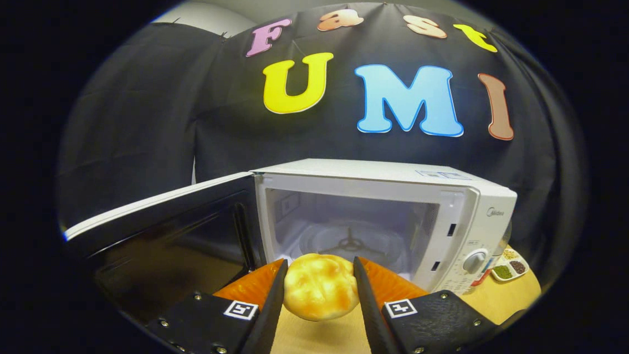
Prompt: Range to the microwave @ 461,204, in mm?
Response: 170

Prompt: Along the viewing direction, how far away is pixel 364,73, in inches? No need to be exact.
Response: 20

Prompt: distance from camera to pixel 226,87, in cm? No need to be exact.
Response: 73

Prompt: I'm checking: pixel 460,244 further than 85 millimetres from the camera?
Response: Yes

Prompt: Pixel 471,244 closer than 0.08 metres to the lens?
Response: No

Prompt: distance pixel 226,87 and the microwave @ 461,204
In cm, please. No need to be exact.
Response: 100

